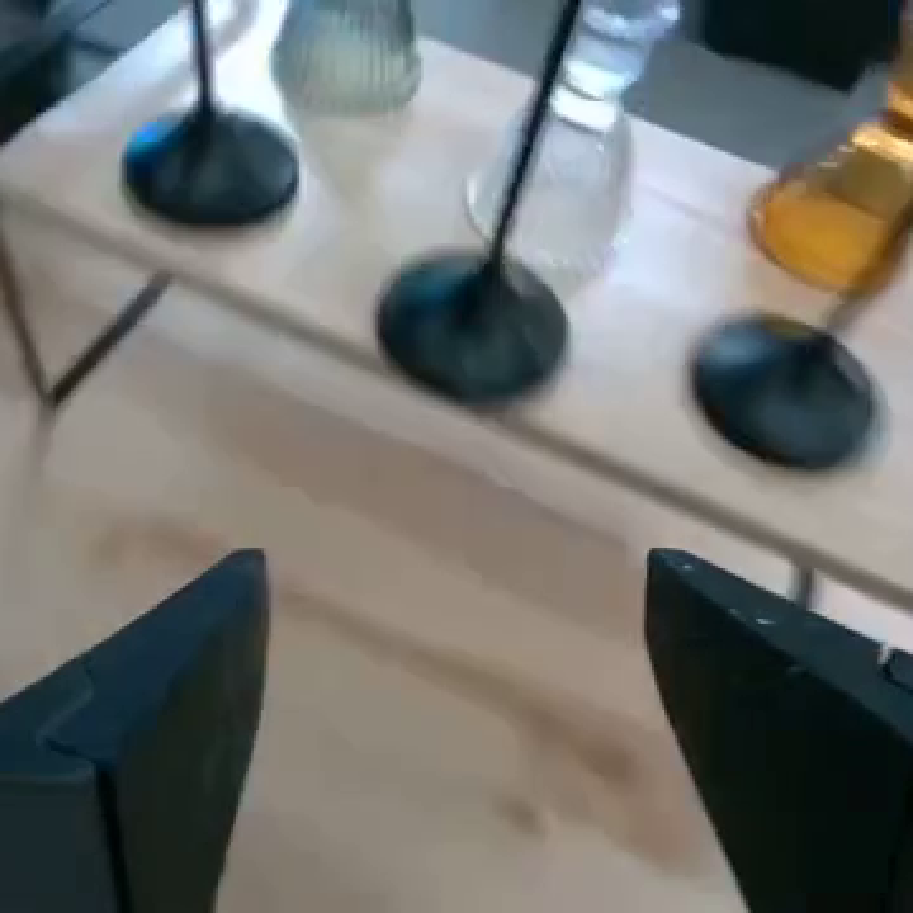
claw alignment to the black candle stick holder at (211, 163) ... 0.080 metres to the left, 0.051 metres up
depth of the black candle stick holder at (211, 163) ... 0.304 metres
